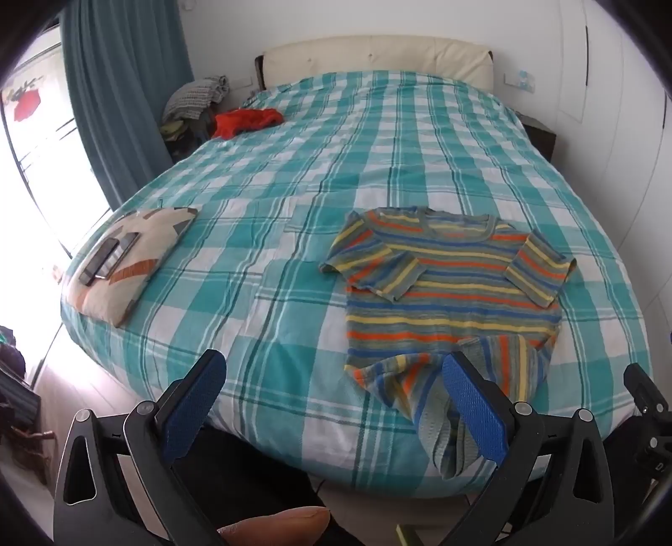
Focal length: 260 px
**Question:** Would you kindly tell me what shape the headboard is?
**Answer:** The headboard is a wide, roughly rectangular panel with a gently curved top edge.

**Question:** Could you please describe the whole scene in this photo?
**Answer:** This is a bedroom seen from above the foot of a neatly covered bed, with a gripper's dark jaws in the foreground. Some clothing and a cushion lie on the bed, and a long curtain hangs beside a bright opening on the left. The walls are pale, and there is a light-coloured floor.

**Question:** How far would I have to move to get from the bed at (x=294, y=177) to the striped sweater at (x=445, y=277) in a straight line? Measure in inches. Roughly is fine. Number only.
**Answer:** 20

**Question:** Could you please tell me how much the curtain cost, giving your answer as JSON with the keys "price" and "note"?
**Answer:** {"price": null, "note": "I'm sorry, but the photo can't show what the curtain cost."}

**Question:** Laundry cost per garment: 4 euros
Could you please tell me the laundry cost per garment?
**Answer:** 4 euros

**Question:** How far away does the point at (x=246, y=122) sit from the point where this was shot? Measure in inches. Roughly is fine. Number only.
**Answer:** 47

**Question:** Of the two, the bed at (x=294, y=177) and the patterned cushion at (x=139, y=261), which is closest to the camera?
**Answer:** patterned cushion

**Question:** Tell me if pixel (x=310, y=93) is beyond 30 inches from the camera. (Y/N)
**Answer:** Y

